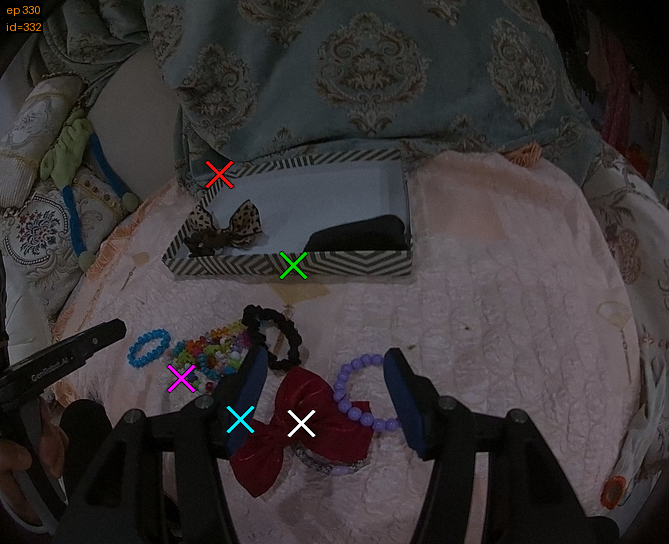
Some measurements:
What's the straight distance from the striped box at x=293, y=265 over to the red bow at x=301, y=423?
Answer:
15.7 cm.
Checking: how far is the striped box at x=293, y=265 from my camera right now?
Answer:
26.2 cm.
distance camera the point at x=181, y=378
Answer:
22.4 cm.
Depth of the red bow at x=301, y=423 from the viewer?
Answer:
15.7 cm.
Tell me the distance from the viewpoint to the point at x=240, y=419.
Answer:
7.5 cm.
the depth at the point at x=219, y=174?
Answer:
47.7 cm.
